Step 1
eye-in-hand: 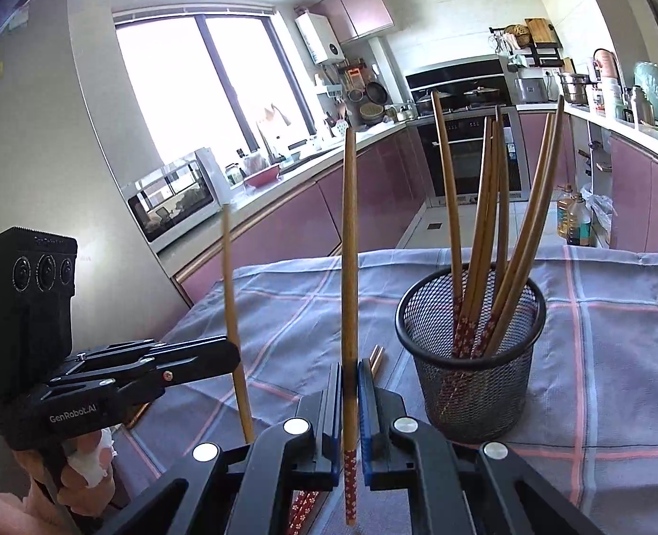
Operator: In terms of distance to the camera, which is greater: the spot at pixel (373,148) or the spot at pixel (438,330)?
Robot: The spot at pixel (373,148)
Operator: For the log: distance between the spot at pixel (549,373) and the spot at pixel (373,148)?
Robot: About 170.5 cm
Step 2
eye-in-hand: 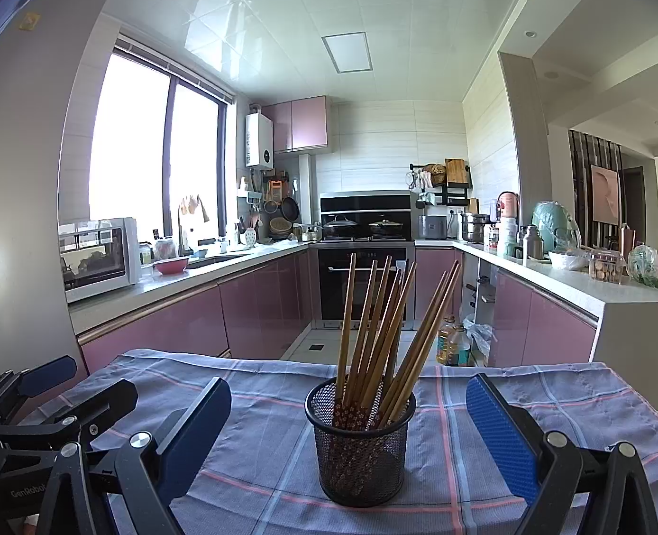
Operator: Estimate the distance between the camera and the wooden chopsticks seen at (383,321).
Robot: About 25.8 cm
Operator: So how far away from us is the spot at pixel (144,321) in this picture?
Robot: About 74.9 cm
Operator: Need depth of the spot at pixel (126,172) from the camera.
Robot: About 130.3 cm
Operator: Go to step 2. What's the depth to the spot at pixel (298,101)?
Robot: About 258.2 cm
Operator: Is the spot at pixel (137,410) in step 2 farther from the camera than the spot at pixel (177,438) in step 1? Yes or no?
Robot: Yes
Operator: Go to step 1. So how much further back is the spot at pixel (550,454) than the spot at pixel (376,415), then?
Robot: About 3.7 cm
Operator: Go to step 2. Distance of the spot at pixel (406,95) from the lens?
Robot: About 247.7 cm
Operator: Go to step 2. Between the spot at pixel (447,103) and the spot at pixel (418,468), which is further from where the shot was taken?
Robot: The spot at pixel (447,103)
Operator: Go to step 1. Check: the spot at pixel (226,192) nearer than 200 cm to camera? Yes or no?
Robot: Yes
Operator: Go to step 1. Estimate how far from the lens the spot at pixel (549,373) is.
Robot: About 16.7 cm
